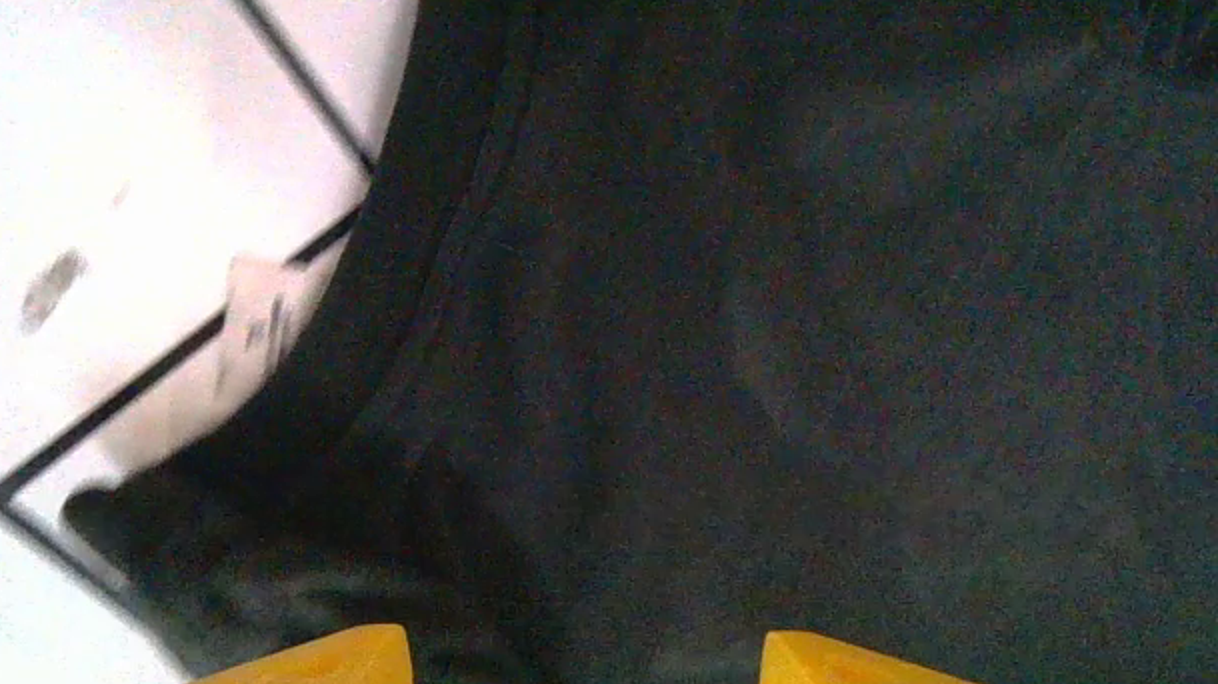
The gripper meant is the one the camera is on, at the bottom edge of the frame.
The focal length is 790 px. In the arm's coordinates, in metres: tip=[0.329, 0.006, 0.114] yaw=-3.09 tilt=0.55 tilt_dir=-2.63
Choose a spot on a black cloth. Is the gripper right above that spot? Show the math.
Black cloth: at (771, 295)
Going straight down, the gripper lands at: (368, 441)
Gap right in the image ≈ 0.117 m
Gap up in the image ≈ 0.027 m
Image right, in the arm's axes = (cos(yaw), sin(yaw)) = (cos(-3.09), sin(-3.09)) = (-0.999, -0.052)
Image up, in the arm's axes = (-sin(yaw), cos(yaw)) = (0.052, -0.999)
Move = gap right · image right + gap up · image up = 0.117 · (-0.999, -0.052) + 0.027 · (0.052, -0.999) = (-0.115, -0.033) m
Target = tip + move = (0.329, 0.006) + (-0.115, -0.033) = (0.214, -0.027) m
Distance to move = √((-0.115)² + (-0.033)²) = 0.120 m
Lined up (within 0.02 m)? 0.120 ≥ 0.02, so no
